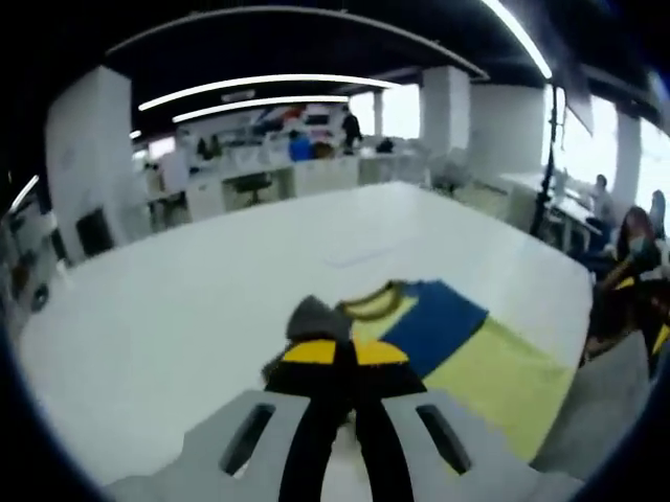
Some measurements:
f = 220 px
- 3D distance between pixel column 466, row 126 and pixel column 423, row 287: 4.75 meters
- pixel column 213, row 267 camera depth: 0.54 meters
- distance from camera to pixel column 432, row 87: 3.41 meters
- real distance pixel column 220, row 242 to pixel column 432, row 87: 4.77 meters
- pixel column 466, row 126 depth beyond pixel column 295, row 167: 1.42 meters
